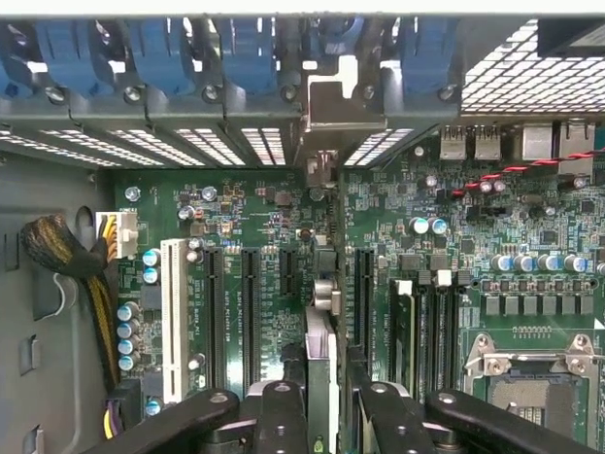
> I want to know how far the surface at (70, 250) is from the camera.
Roughly 5.7 inches
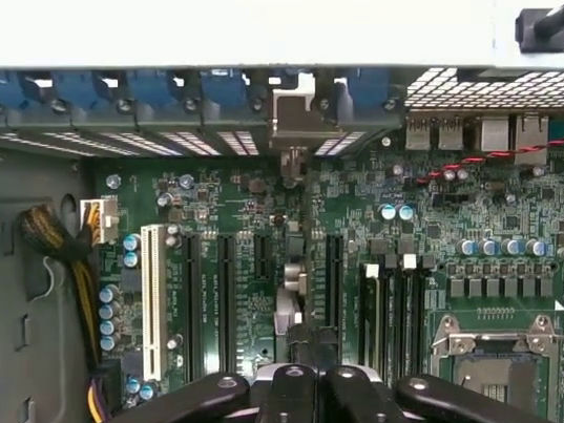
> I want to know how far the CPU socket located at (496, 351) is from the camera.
Roughly 9.4 inches
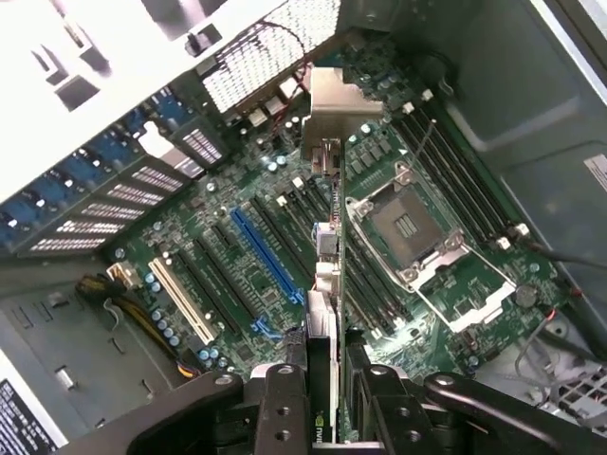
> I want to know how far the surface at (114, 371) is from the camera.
Roughly 10.0 inches
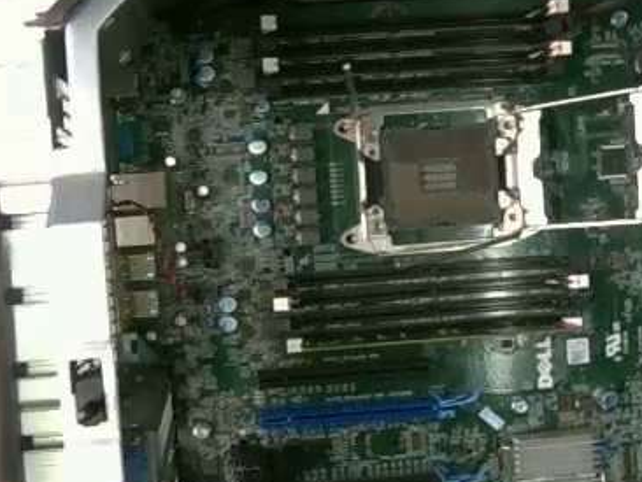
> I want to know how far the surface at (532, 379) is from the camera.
Roughly 14.6 inches
